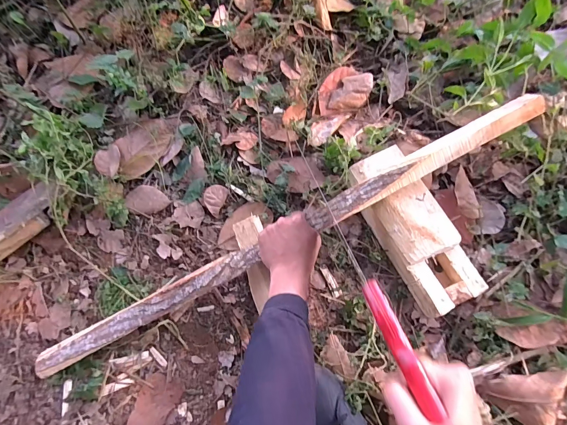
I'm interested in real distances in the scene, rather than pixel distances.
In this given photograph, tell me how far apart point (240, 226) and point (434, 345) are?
0.358 meters

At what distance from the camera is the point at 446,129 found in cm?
61.8

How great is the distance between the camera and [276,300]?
39.8 cm

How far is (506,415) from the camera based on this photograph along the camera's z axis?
18.46 inches

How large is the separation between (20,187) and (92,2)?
422 mm

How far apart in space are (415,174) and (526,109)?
0.592 ft

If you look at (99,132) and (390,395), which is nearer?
(390,395)

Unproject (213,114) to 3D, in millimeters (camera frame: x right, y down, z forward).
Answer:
(-132, -184, 624)

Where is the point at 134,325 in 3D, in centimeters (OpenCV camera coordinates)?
(-23.3, 17.6, 51.7)

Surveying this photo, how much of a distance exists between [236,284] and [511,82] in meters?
0.600

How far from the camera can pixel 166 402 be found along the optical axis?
1.676ft

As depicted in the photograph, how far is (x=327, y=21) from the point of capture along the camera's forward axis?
0.664 metres

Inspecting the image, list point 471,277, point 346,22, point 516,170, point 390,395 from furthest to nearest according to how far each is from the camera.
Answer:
1. point 346,22
2. point 516,170
3. point 471,277
4. point 390,395

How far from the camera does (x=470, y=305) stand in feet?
1.741

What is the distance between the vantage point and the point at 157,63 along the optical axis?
0.656 meters

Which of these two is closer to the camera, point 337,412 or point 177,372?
point 337,412

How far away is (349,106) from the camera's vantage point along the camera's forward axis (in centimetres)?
63.9

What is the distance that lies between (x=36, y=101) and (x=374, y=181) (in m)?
0.606

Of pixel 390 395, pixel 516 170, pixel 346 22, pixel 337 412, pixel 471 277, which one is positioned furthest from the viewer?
pixel 346 22

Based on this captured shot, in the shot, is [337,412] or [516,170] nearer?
[337,412]

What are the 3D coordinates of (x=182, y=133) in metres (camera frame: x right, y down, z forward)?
(-0.181, -0.141, 0.592)

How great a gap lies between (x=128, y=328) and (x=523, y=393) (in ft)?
1.898

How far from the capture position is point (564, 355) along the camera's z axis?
0.490m
